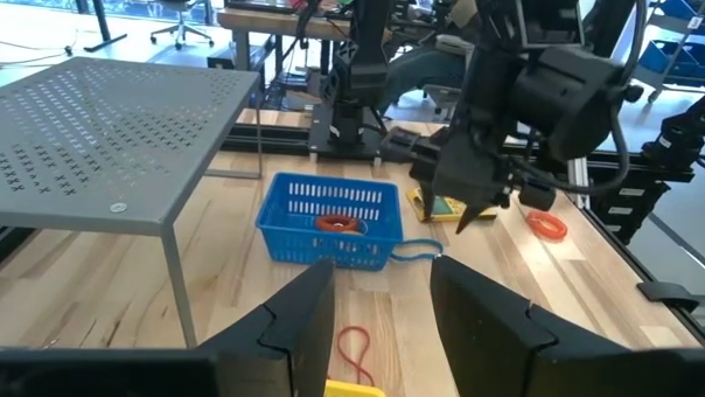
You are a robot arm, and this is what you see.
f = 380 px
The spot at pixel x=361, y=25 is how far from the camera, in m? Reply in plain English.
It's 0.521 metres away.
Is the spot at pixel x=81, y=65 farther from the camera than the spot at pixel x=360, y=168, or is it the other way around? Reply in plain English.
The spot at pixel x=360, y=168.
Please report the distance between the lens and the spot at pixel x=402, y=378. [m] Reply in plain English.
Looks like 0.320 metres.
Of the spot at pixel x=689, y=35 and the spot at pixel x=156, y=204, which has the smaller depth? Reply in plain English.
The spot at pixel x=156, y=204 sits closer.
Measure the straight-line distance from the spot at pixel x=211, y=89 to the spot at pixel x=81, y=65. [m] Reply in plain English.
0.170 metres
